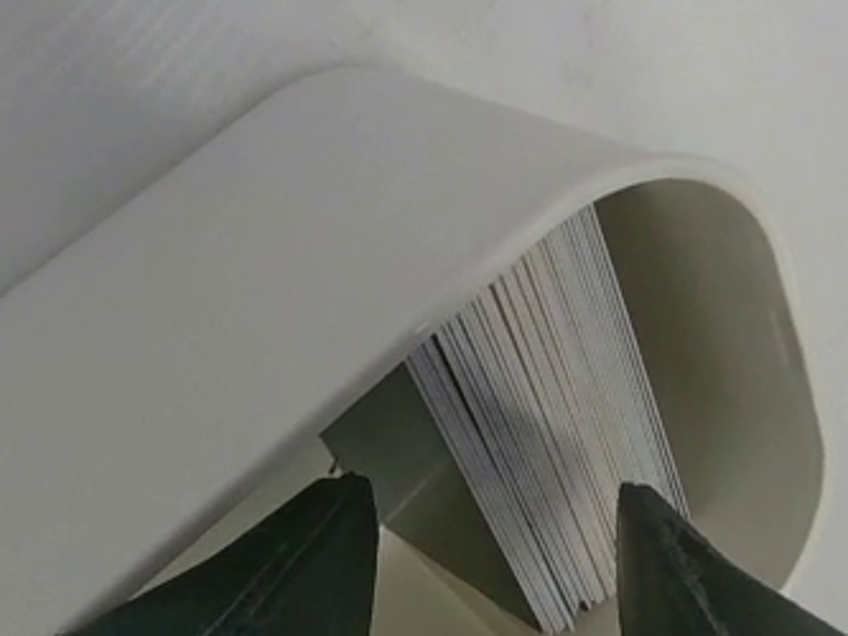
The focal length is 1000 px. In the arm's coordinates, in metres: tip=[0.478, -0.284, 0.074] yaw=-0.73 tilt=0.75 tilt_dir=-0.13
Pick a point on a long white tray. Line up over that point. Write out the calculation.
Long white tray: at (151, 349)
Where the gripper would land: (473, 481)
Gap right in the image ≈ -0.040 m
Gap up in the image ≈ 0.030 m
Image right, in the arm's axes = (cos(yaw), sin(yaw)) = (cos(-0.73), sin(-0.73)) = (0.745, -0.667)
Image up, in the arm's axes = (-sin(yaw), cos(yaw)) = (0.667, 0.745)
Move = gap right * image right + gap up * image up = -0.040 * (0.745, -0.667) + 0.030 * (0.667, 0.745) = (-0.010, 0.049) m
Goal = tip + move = (0.478, -0.284) + (-0.010, 0.049) = (0.468, -0.235) m
Distance to move = sqrt((-0.010)^2 + 0.049^2) = 0.050 m
Lined up before moving (within 0.02 m)? 0.050 >= 0.02, so no
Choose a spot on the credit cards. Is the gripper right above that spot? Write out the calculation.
Credit cards: at (548, 431)
Where the gripper would land: (473, 481)
Gap right in the image ≈ 0.013 m
Gap up in the image ≈ 0.005 m
Image right, in the arm's axes = (cos(yaw), sin(yaw)) = (cos(-0.73), sin(-0.73)) = (0.745, -0.667)
Image up, in the arm's axes = (-sin(yaw), cos(yaw)) = (0.667, 0.745)
Move = gap right * image right + gap up * image up = 0.013 * (0.745, -0.667) + 0.005 * (0.667, 0.745) = (0.013, -0.005) m
Goal = tip + move = (0.478, -0.284) + (0.013, -0.005) = (0.491, -0.289) m
Distance to move = sqrt(0.013^2 + (-0.005)^2) = 0.014 m
Lined up (within 0.02 m)? 0.014 < 0.02, so yes
